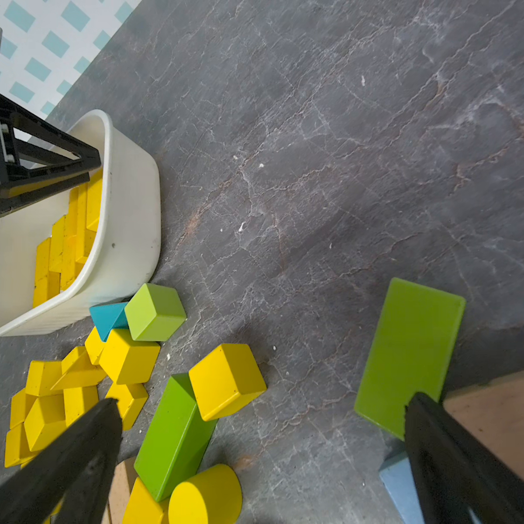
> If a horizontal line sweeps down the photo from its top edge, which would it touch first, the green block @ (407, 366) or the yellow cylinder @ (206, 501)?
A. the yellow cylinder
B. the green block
B.
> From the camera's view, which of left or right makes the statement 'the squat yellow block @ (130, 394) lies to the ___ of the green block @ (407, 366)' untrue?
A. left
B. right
B.
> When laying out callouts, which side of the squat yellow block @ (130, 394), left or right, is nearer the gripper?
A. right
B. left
A.
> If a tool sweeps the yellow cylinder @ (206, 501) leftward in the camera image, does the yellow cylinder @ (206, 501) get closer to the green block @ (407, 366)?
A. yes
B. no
B.
